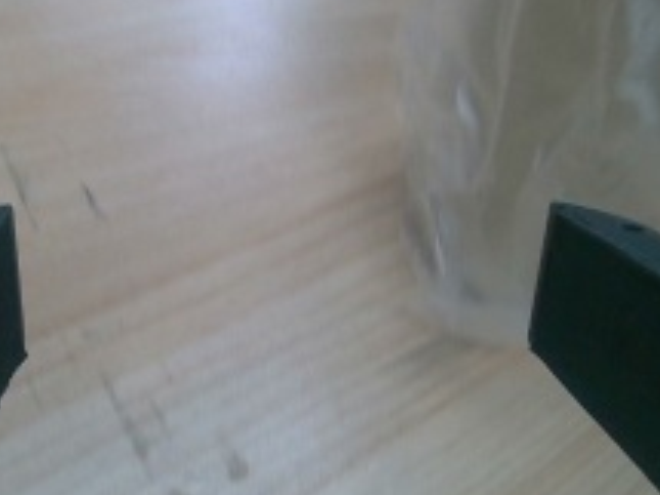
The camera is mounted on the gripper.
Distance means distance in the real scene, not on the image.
[INFO] Euclidean distance the spot at column 317, row 262 to the spot at column 569, row 305: 13cm
[INFO] the spot at column 59, row 471 or the spot at column 283, row 284 in front: the spot at column 59, row 471
[INFO] the spot at column 201, row 493 depth: 17cm
[INFO] sensor-to-spot at column 317, row 262 distance: 23cm
[INFO] the spot at column 569, row 305 depth from viewpoint: 10cm
[INFO] camera-to-spot at column 72, row 170 distance: 23cm
[INFO] the spot at column 293, row 428 z distance from camera: 19cm
